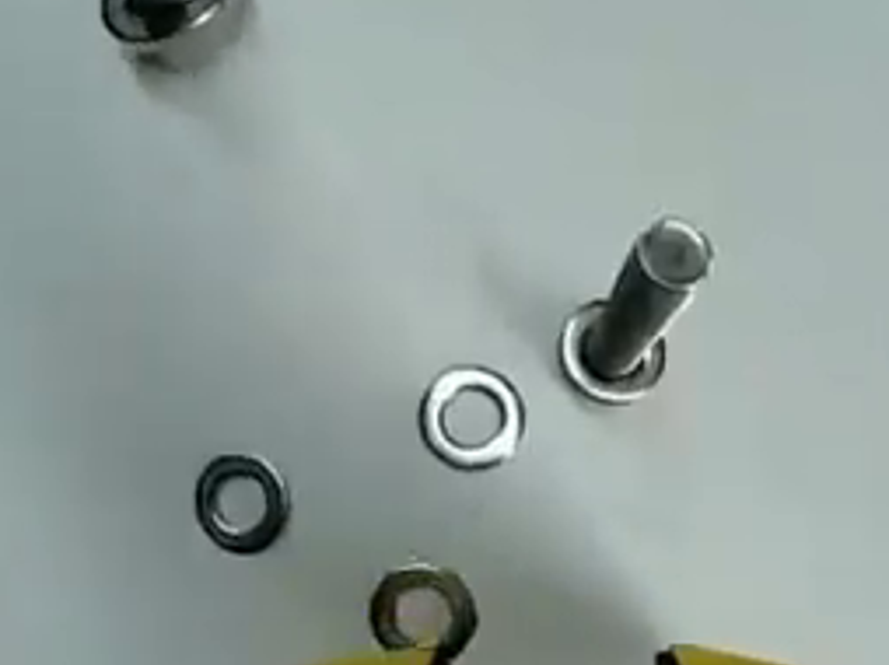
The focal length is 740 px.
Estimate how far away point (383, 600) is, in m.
0.129
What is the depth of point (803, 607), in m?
0.131
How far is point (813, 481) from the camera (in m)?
0.136
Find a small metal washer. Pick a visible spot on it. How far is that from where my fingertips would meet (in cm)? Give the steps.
Where the fingertips would meet: pixel (583, 634), depth ≈ 12.8 cm
Small metal washer: pixel (467, 379), depth ≈ 13.8 cm
Ahead = object depth − fingertip depth = 13.8 − 12.8 = 1.0 cm
Right of the fingertips ≈ -2.2 cm
Down from the fingertips ≈ -4.6 cm
Distance = √(ahead² + right² + down²) = √(1.0² + (-2.2)² + (-4.6)²) = 5.2 cm
